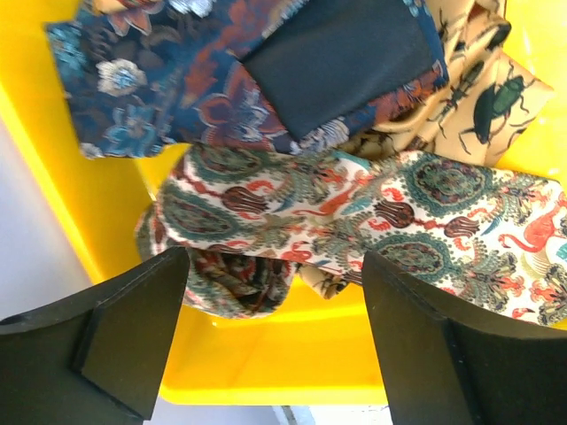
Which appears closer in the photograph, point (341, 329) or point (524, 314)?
point (524, 314)

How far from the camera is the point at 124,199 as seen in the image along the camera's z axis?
8.39 inches

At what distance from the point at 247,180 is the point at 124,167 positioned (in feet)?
0.384

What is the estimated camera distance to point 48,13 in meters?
0.165

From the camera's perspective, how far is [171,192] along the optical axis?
0.145m

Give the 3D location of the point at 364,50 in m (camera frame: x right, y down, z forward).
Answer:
(0.024, -0.051, 0.105)

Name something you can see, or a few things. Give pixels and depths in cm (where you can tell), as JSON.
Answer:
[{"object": "dark blue floral tie", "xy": [169, 79]}, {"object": "bin", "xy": [266, 345], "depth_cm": 21.7}]

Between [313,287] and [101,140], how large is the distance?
13.4cm

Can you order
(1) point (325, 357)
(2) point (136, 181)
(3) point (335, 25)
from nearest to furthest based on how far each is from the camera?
(3) point (335, 25) < (1) point (325, 357) < (2) point (136, 181)

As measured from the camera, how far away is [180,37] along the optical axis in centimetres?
14.5

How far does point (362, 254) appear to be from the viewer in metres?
0.165

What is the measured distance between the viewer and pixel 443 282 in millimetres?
163

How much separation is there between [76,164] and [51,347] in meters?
0.156

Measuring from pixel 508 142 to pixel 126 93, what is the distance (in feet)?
0.560

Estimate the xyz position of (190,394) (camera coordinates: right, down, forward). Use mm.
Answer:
(-59, 110, 212)

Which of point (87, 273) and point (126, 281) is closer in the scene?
point (126, 281)

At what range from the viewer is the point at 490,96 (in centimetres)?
13.4

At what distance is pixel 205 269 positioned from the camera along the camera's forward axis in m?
0.172
